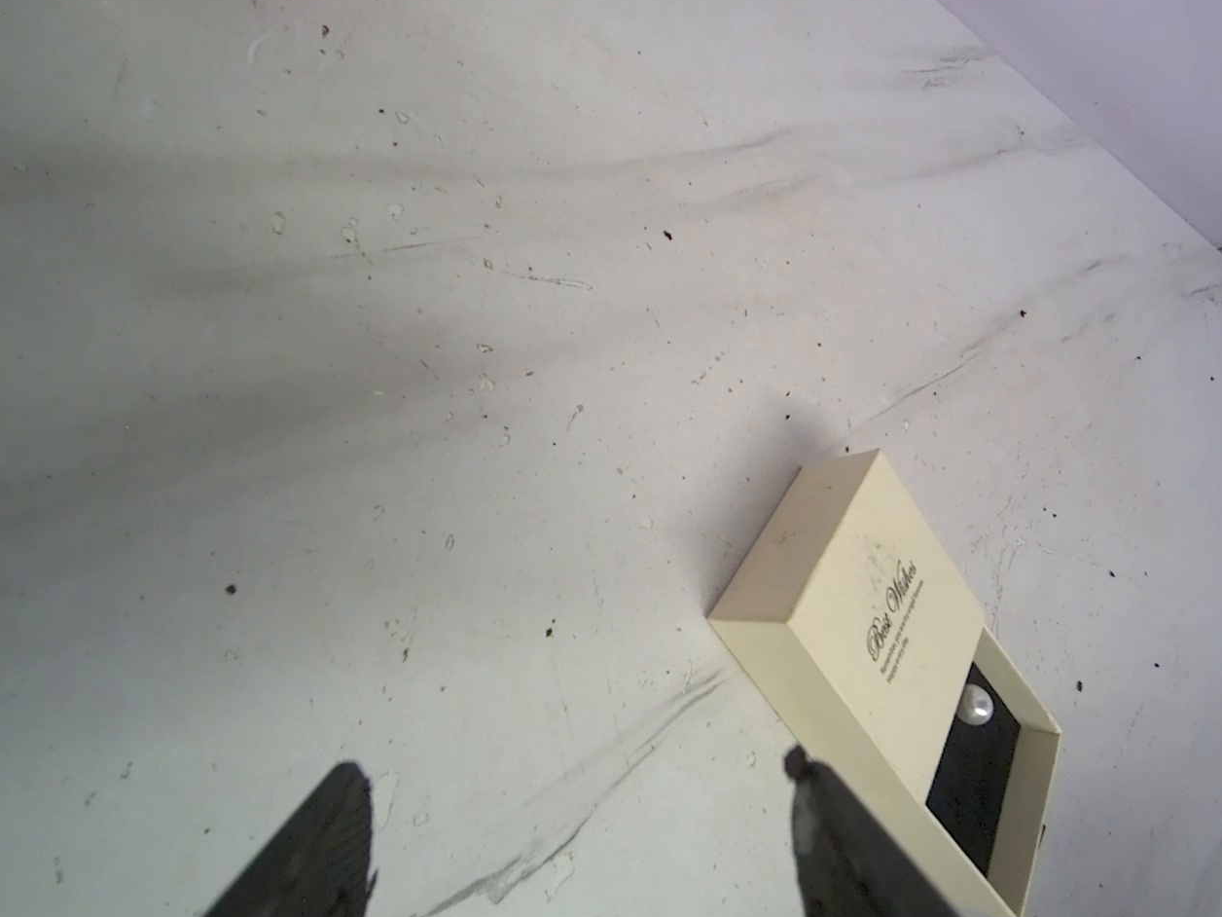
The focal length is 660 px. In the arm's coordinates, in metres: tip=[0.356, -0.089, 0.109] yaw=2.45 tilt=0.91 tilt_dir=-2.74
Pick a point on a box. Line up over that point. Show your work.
Box: pixel (848, 621)
Spot straight below the gripper: (411, 734)
Error right in the image: about 0.128 m
Error up in the image: about 0.027 m
Image right, in the arm's axes = (cos(yaw), sin(yaw)) = (cos(2.45), sin(2.45)) = (-0.770, 0.638)
Image up, in the arm's axes = (-sin(yaw), cos(yaw)) = (-0.638, -0.770)
Move = error right * image right + error up * image up = 0.128 * (-0.770, 0.638) + 0.027 * (-0.638, -0.770) = (-0.116, 0.061) m
New position = tip + move = (0.356, -0.089) + (-0.116, 0.061) = (0.240, -0.028) m
Distance to move = sqrt((-0.116)^2 + 0.061^2) = 0.131 m
Already lined up (within 0.02 m)? 0.131 >= 0.02, so no
